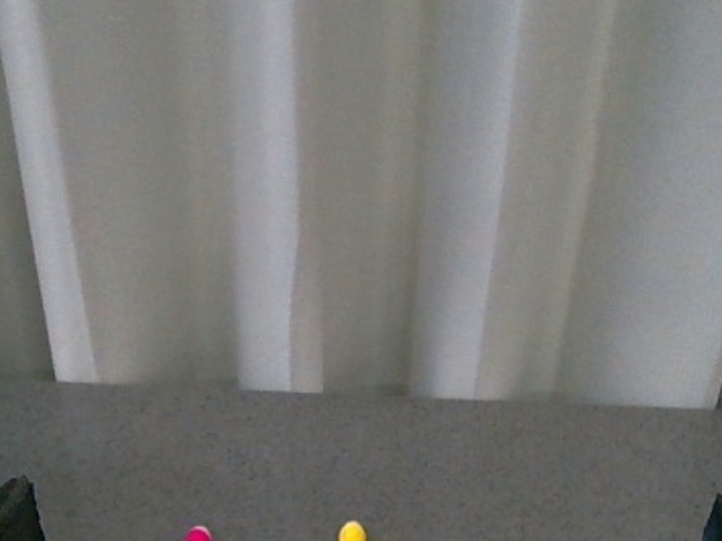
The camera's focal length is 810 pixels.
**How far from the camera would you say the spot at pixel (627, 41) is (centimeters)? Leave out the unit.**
57

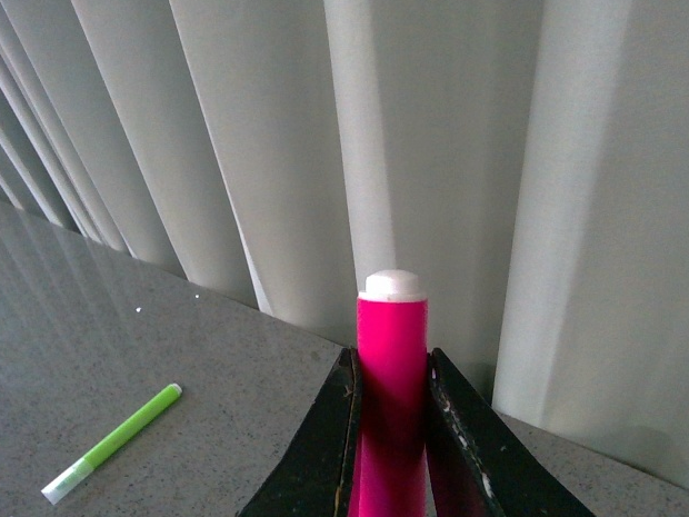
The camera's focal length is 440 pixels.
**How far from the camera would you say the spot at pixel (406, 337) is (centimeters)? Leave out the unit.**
9

